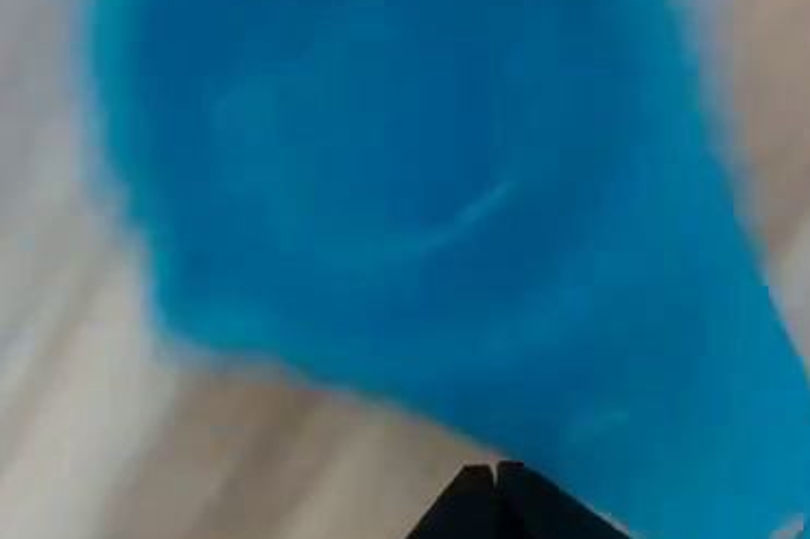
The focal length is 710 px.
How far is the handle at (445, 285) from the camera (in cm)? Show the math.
Physical size ≈ 10.4 cm
Edge pixels: (151, 285), (769, 285)
Size in the image = 769 - 151 = 618 px
Depth = focal length * physical size / size in the image = 710 * 10.4 / 618 = 11.9 cm
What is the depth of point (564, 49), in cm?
11.0
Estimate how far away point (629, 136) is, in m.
0.113
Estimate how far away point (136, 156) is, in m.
0.116
